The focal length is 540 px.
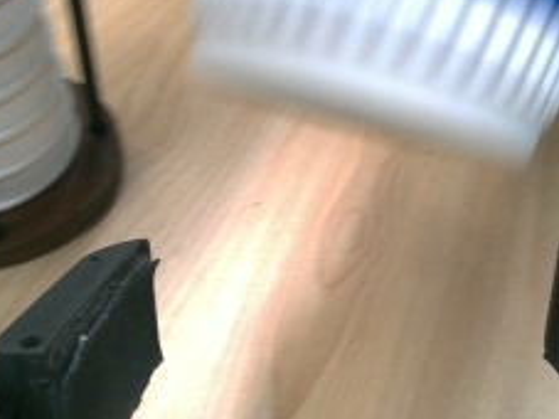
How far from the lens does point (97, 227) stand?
21.4 cm

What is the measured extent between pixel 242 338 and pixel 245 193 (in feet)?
0.229

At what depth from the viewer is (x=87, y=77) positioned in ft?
0.697

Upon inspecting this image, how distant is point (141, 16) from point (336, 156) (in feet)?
0.480

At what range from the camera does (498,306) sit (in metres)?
0.209

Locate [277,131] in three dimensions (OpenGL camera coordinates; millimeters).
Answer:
(-1, 37, -263)

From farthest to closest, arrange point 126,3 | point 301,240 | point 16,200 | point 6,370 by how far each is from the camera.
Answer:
point 126,3, point 301,240, point 16,200, point 6,370

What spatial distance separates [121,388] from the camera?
83 mm

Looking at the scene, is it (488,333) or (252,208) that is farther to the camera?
(252,208)

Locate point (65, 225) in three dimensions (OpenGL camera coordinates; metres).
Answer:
(-0.081, -0.006, -0.203)

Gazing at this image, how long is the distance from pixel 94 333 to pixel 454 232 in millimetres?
189

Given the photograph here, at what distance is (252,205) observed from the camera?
0.758 feet

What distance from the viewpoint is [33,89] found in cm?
18.3

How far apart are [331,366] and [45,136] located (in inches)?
5.19

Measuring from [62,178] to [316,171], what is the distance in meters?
0.108

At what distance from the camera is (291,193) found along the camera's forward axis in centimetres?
23.8

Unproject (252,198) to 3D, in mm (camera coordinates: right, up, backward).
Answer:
(-12, 5, -234)

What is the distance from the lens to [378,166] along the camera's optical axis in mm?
256

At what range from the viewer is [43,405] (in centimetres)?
6.4

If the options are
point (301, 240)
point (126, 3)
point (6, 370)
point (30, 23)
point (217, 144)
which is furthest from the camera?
point (126, 3)

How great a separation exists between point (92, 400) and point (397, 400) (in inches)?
5.21

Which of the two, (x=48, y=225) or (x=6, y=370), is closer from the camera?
(x=6, y=370)

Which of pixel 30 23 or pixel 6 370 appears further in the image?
pixel 30 23
